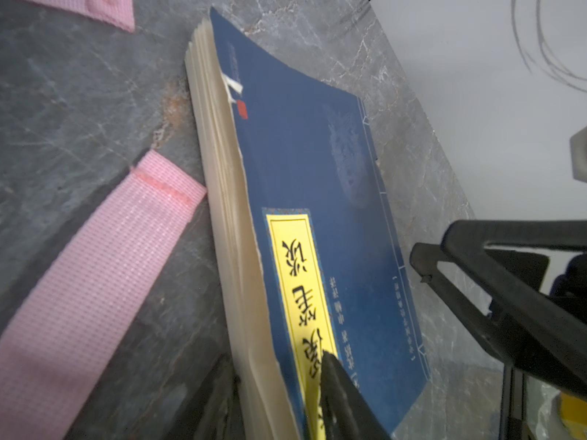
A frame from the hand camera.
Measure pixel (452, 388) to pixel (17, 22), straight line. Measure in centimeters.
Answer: 30.8
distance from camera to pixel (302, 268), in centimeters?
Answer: 10.4
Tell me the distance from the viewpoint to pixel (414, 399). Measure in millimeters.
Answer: 155
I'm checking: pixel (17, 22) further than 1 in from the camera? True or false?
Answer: true
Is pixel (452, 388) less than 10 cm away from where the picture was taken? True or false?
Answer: false
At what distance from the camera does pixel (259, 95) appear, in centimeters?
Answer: 11.1
